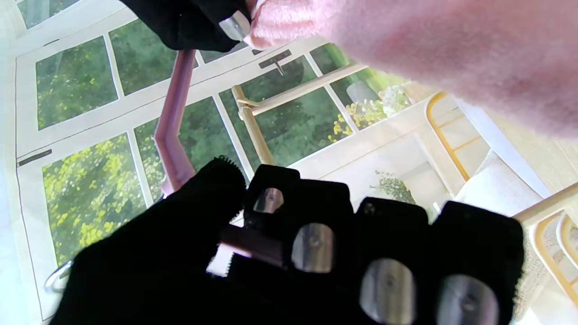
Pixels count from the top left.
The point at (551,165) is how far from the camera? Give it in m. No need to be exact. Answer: 0.35 m
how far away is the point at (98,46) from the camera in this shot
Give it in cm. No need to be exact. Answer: 57 cm
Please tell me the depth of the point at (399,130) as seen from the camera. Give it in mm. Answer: 498 mm
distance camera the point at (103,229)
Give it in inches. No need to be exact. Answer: 17 in
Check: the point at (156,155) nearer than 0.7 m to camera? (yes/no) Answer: yes
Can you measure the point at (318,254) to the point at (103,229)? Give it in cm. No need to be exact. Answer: 51 cm
